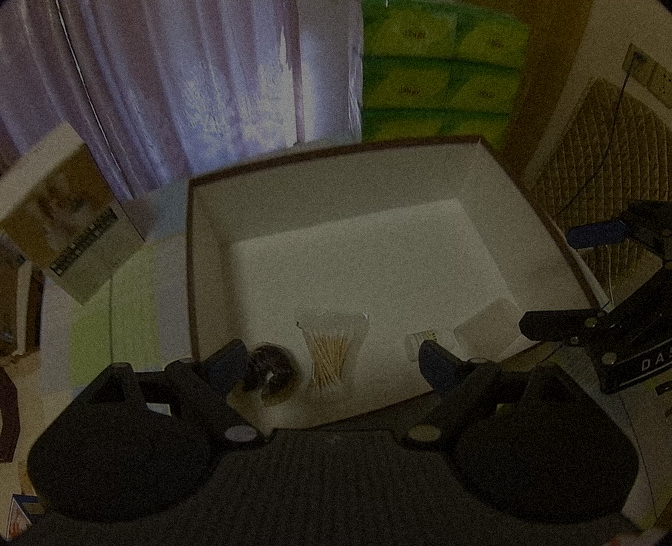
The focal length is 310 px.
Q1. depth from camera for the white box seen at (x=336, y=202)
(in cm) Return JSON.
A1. {"estimate_cm": 36.6}

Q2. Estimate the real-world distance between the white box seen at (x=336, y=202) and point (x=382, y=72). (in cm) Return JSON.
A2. {"estimate_cm": 19.1}

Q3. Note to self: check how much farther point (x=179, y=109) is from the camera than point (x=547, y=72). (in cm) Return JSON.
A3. {"estimate_cm": 50.4}

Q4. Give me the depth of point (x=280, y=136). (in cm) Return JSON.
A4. {"estimate_cm": 131.8}

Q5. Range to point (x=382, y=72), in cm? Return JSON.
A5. {"estimate_cm": 35.1}

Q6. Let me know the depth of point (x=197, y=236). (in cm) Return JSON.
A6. {"estimate_cm": 27.3}

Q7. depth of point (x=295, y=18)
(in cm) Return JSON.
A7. {"estimate_cm": 87.9}

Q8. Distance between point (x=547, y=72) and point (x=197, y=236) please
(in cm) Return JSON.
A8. {"estimate_cm": 84.7}

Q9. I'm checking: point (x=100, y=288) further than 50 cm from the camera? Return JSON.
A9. {"estimate": false}

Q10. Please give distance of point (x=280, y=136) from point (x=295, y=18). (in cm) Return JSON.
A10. {"estimate_cm": 55.5}

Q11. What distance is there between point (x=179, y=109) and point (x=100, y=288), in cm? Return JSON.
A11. {"estimate_cm": 101.3}

